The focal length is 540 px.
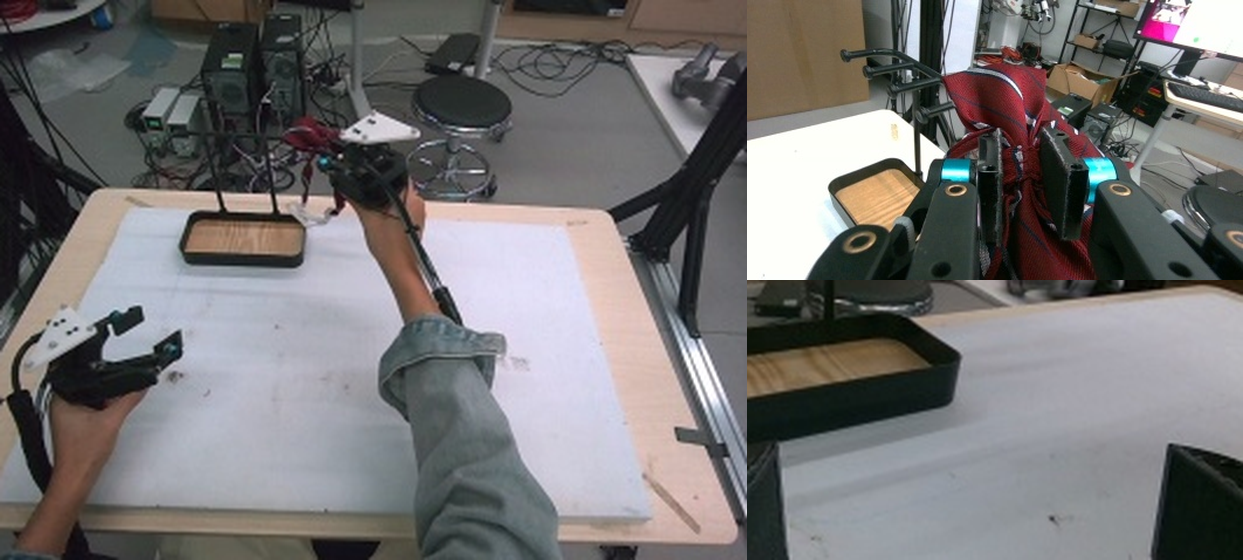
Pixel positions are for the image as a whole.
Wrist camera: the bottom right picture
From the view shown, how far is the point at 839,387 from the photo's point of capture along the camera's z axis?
298mm

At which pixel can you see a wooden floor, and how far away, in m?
(777, 377), 0.335 m

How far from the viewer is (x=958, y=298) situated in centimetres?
274.0

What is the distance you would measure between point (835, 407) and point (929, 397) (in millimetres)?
65

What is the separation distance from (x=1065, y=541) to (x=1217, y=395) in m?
0.235

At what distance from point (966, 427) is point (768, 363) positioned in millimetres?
142

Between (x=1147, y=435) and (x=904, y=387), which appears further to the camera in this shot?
(x=1147, y=435)

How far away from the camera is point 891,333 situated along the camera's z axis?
40.8 centimetres

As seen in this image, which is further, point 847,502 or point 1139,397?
point 1139,397

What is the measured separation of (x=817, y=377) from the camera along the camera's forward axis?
344 millimetres

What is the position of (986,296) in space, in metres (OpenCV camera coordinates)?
(-0.057, -0.618, 2.754)

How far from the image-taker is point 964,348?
1.473ft

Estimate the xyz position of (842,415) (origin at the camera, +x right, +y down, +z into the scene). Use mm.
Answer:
(-90, -3, 309)

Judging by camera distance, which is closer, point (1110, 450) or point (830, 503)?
point (830, 503)

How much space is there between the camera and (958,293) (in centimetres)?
281.6

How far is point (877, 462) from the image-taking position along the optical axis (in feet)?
0.957

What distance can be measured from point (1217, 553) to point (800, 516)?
201 mm

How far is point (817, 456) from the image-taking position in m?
0.285
